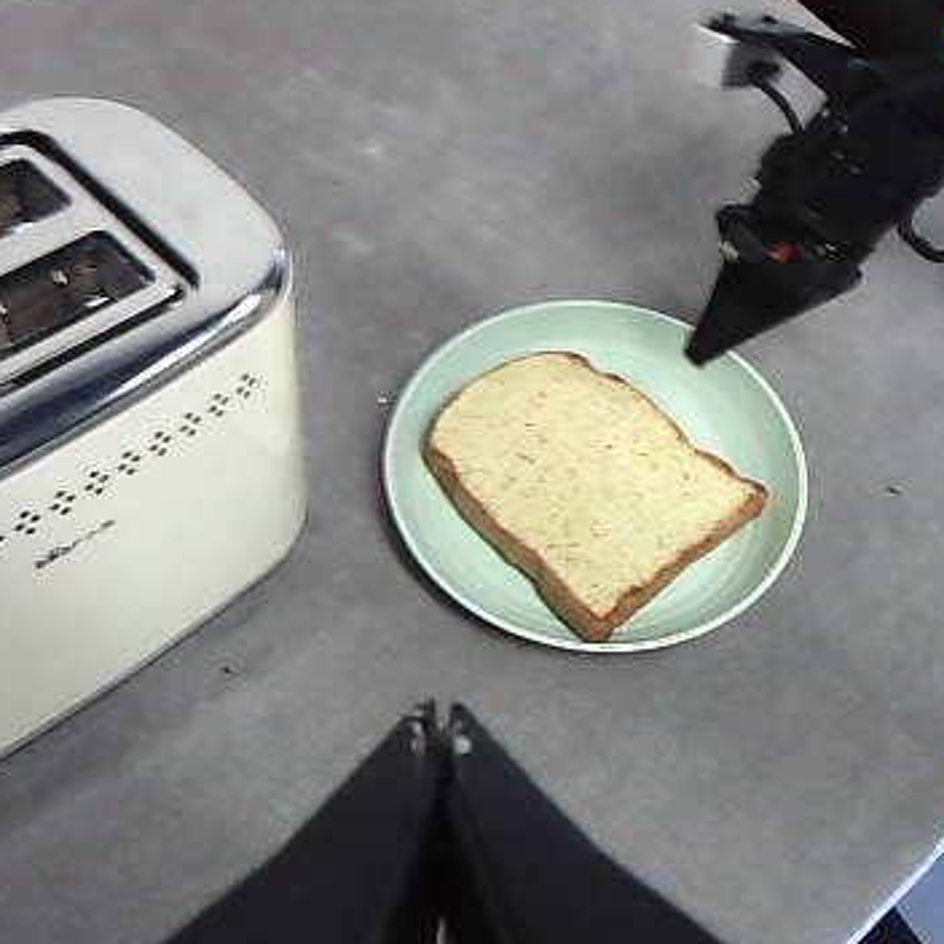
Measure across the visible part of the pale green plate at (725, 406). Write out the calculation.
Real size ≈ 21.0 cm
Opposite edges: (384, 476), (805, 476)
Size in the image = 805 − 384 = 421 px
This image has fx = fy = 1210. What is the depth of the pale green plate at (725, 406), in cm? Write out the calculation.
Depth = focal length × real size ÷ size in the image = 1210 × 21.0 ÷ 421 = 60.4 cm
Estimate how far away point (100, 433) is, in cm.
40.9
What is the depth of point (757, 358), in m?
0.678
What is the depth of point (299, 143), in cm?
77.0
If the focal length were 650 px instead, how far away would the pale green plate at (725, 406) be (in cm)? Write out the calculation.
Depth = focal length × real size ÷ size in the image = 650 × 21.0 ÷ 421 = 32.4 cm
